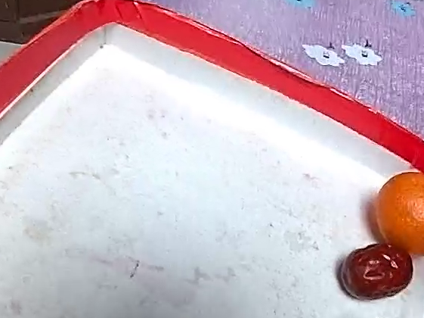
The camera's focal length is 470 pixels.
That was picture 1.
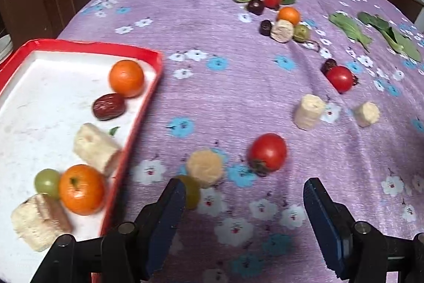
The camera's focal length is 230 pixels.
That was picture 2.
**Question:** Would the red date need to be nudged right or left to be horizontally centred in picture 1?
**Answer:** left

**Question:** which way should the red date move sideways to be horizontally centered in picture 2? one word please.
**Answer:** right

